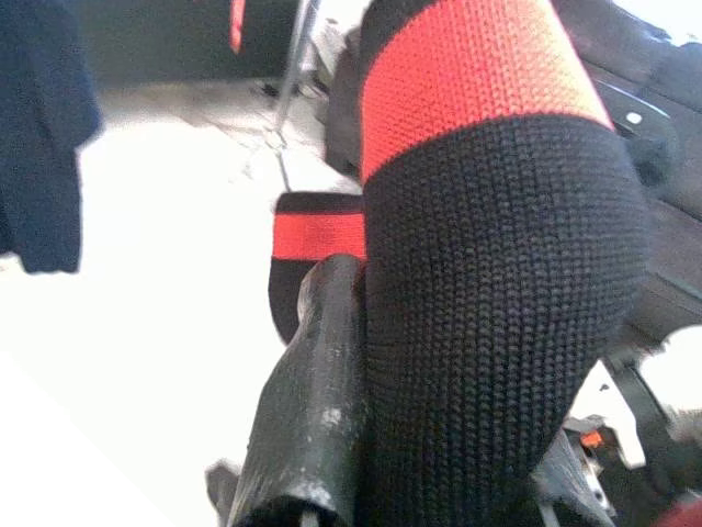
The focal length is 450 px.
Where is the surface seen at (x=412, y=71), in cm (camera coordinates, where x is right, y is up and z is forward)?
(0.8, 2.6, 6.2)

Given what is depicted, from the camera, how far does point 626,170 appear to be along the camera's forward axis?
0.06 meters

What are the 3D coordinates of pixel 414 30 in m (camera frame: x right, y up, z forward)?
(0.008, 0.033, 0.063)

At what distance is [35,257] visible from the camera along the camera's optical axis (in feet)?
2.64

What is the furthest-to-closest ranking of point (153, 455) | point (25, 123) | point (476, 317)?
point (153, 455), point (25, 123), point (476, 317)

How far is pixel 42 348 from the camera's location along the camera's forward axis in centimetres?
90.9

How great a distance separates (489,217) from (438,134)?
13 millimetres

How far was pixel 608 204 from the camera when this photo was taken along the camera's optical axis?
58 millimetres

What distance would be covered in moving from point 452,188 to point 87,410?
997mm

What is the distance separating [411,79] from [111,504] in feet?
3.03

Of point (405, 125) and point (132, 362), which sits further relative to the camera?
point (132, 362)

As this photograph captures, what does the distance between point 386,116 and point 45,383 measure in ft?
3.40

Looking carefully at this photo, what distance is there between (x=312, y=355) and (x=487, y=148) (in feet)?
0.12

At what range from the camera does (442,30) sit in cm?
6.0

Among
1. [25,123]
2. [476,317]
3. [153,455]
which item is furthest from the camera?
[153,455]

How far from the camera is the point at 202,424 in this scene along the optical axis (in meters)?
0.89

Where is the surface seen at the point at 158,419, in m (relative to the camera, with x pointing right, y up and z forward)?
(-0.386, -0.310, 0.874)

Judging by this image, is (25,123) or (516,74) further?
(25,123)

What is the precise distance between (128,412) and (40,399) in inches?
6.31

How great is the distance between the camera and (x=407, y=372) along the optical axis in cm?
5.6

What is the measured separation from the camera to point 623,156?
0.06 meters

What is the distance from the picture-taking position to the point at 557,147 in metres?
0.06

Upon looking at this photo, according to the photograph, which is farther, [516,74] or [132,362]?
[132,362]
